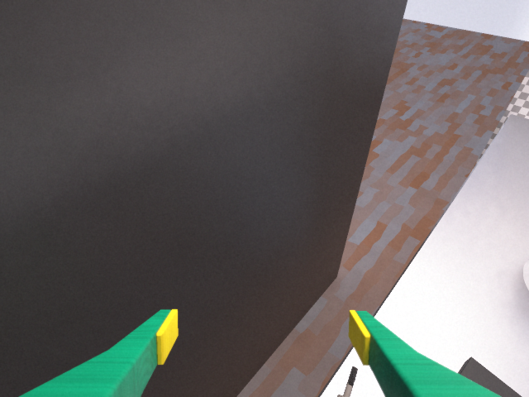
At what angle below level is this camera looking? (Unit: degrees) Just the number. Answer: 45
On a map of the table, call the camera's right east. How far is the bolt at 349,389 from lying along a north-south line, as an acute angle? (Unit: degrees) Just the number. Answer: 30
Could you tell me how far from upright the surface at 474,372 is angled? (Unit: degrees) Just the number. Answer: 90
